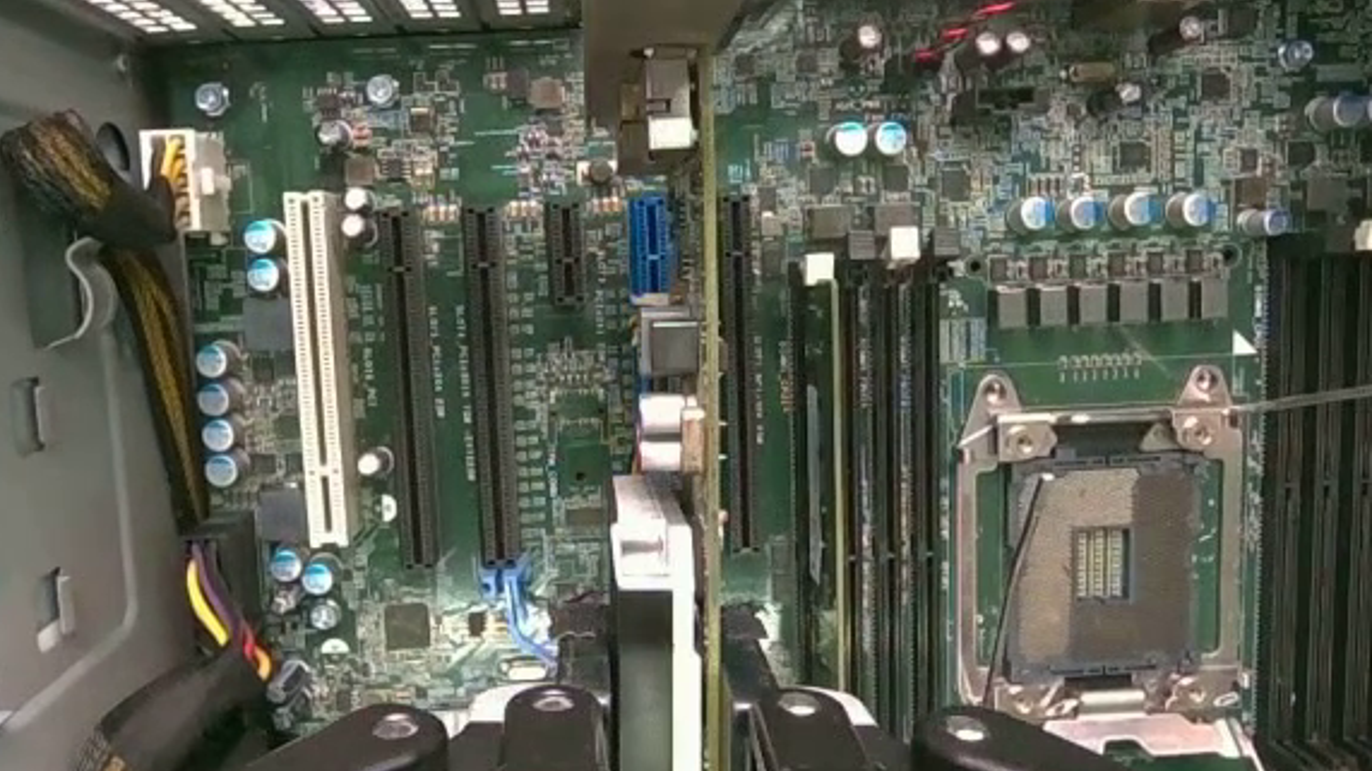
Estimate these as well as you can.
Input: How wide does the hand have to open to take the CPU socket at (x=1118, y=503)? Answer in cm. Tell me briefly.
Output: The CPU socket at (x=1118, y=503): about 7.7 centimetres.
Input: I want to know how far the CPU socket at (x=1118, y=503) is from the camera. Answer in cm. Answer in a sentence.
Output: The depth is 24.4 centimetres.
